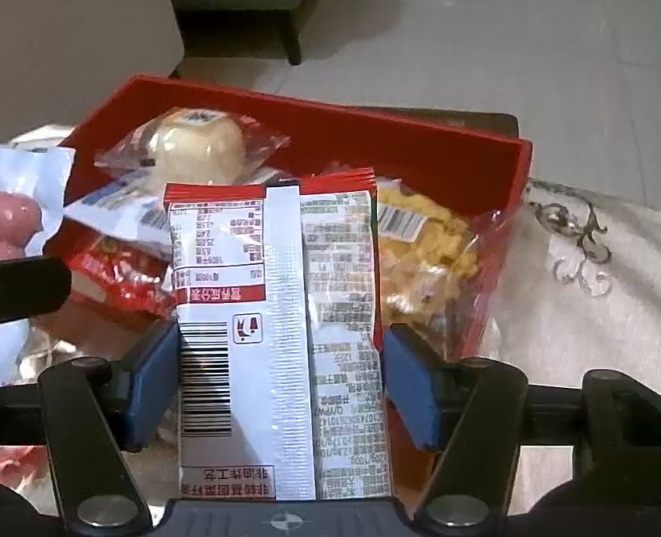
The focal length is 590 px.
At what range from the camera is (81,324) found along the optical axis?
0.291 meters

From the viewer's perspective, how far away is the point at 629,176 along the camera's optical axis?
2.475 feet

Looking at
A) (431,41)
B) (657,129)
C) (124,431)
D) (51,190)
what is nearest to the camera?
(124,431)

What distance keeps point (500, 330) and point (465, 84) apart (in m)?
0.705

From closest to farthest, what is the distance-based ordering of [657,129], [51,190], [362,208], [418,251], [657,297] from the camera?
[362,208] → [51,190] → [418,251] → [657,297] → [657,129]

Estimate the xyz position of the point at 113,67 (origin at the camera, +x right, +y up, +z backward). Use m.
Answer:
(-0.278, 0.255, -0.692)

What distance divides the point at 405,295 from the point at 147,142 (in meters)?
0.182

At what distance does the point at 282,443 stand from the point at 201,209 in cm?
6.3

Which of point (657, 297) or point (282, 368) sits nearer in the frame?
point (282, 368)

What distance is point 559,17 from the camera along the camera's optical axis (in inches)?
41.22

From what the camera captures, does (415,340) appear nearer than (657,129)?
Yes

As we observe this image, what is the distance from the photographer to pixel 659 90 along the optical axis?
0.871 metres

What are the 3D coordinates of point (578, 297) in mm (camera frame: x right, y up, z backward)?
(146, -20, -329)

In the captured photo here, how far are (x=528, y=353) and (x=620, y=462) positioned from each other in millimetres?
255

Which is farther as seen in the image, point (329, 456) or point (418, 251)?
point (418, 251)

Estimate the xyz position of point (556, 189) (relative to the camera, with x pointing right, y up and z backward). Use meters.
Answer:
(0.163, 0.053, -0.400)

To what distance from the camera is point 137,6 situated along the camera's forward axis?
0.707 metres

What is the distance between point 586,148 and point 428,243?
2.154 feet

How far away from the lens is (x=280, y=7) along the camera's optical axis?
895 millimetres

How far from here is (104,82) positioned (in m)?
0.680

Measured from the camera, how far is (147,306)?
319 mm

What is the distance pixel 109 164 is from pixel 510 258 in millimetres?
249

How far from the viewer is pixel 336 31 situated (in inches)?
42.19
